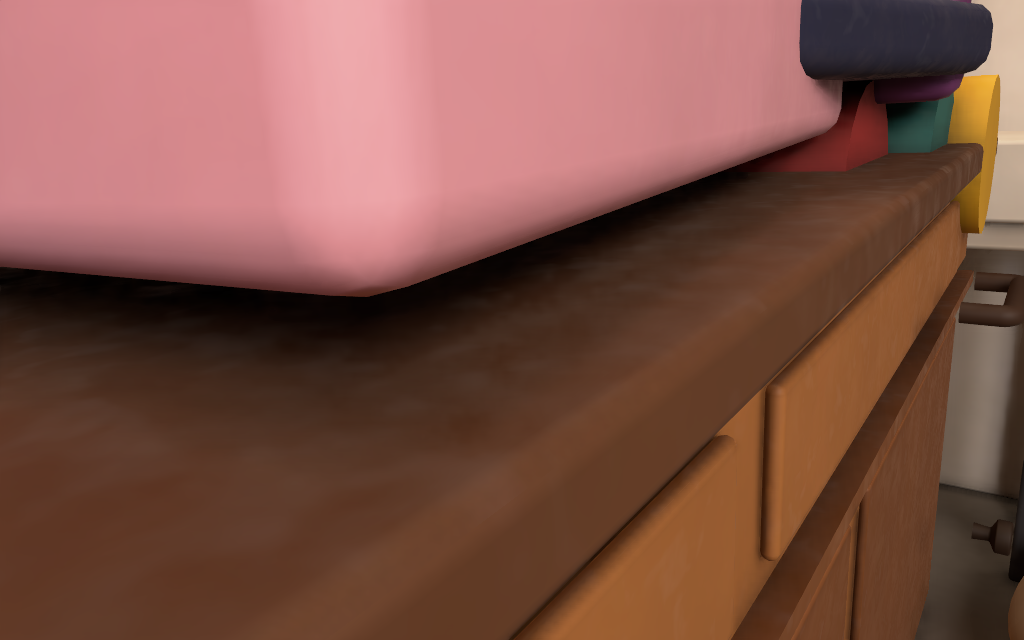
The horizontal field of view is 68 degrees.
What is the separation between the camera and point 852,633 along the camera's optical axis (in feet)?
2.827

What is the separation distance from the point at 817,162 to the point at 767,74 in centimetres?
41.9

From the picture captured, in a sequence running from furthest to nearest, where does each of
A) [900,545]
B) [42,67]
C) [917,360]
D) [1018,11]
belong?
[1018,11] → [900,545] → [917,360] → [42,67]

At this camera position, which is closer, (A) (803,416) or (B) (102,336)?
(B) (102,336)

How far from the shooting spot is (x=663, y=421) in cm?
26.3

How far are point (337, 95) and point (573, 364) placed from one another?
0.440 ft

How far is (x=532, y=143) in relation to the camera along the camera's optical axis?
23.3 cm

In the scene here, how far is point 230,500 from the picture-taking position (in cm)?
18.8

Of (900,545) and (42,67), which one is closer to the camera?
(42,67)

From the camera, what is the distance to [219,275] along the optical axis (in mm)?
217

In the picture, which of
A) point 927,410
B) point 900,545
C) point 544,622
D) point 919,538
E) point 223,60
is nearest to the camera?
point 223,60

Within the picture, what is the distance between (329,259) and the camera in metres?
0.189

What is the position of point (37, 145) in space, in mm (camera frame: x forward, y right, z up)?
(225, -141, 52)

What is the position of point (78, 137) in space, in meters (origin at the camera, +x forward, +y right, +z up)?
(0.215, -0.122, 0.052)

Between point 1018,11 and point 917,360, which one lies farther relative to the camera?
point 1018,11

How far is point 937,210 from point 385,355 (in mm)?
715

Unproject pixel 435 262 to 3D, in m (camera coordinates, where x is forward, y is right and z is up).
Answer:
(0.209, -0.021, 0.016)

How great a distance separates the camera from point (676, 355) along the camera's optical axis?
0.281 metres

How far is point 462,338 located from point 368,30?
6.20 inches

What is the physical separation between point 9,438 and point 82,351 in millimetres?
97

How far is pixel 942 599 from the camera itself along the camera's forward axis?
1642 millimetres

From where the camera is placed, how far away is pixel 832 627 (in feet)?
2.357

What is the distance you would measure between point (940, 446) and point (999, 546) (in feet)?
1.092
